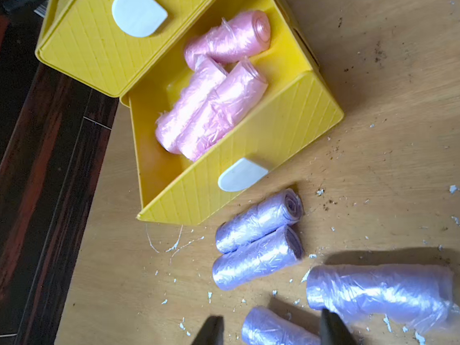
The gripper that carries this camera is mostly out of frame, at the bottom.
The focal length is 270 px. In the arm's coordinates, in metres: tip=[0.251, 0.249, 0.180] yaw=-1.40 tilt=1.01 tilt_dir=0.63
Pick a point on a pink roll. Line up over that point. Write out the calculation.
Pink roll: pixel (239, 39)
Where the gripper would land: (380, 313)
Offset right in the image ≈ -0.075 m
Offset up in the image ≈ 0.223 m
Image right, in the arm's axes = (cos(yaw), sin(yaw)) = (cos(-1.40), sin(-1.40)) = (0.170, -0.985)
Image up, in the arm's axes = (-sin(yaw), cos(yaw)) = (0.985, 0.170)
Move = offset right × image right + offset up × image up = -0.075 × (0.170, -0.985) + 0.223 × (0.985, 0.170) = (0.207, 0.112) m
New position = tip + move = (0.251, 0.249) + (0.207, 0.112) = (0.458, 0.361) m
Distance to move = √(0.207² + 0.112²) = 0.235 m
Lined up before the move (within 0.02 m)? 0.235 ≥ 0.02, so no
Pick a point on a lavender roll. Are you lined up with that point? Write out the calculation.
Lavender roll: pixel (272, 335)
Where the gripper would land: (380, 313)
Offset right in the image ≈ -0.095 m
Offset up in the image ≈ -0.020 m
Image right, in the arm's axes = (cos(yaw), sin(yaw)) = (cos(-1.40), sin(-1.40)) = (0.170, -0.985)
Image up, in the arm's axes = (-sin(yaw), cos(yaw)) = (0.985, 0.170)
Move = offset right × image right + offset up × image up = -0.095 × (0.170, -0.985) + (-0.020) × (0.985, 0.170) = (-0.036, 0.090) m
New position = tip + move = (0.251, 0.249) + (-0.036, 0.090) = (0.215, 0.339) m
Distance to move = √((-0.036)² + 0.090²) = 0.097 m
Lined up (within 0.02 m)? 0.097 ≥ 0.02, so no
